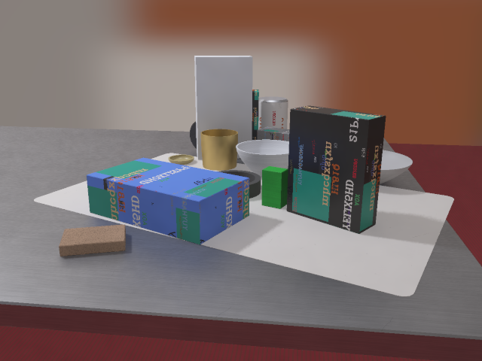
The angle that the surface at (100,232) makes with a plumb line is 90 deg.
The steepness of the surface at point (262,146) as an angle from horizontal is 66 deg.
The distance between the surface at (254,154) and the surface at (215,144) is 10.8 centimeters.
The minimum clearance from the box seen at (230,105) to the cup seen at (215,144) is 1.5 centimeters.
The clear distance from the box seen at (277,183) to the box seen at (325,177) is 1.3 centimeters.
